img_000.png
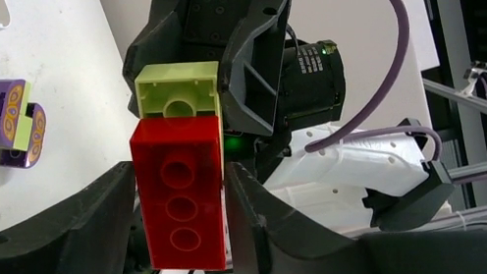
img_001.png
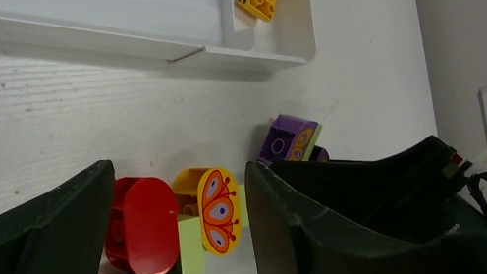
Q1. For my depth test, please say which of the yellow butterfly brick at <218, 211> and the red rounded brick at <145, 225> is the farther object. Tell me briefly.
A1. the yellow butterfly brick

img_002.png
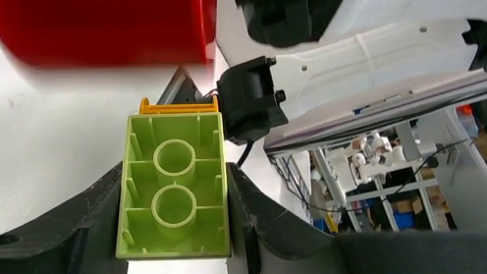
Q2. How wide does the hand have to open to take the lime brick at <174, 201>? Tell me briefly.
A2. I'd say 3.3 centimeters.

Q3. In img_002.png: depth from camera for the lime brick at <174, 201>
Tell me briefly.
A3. It's about 12.0 centimeters away.

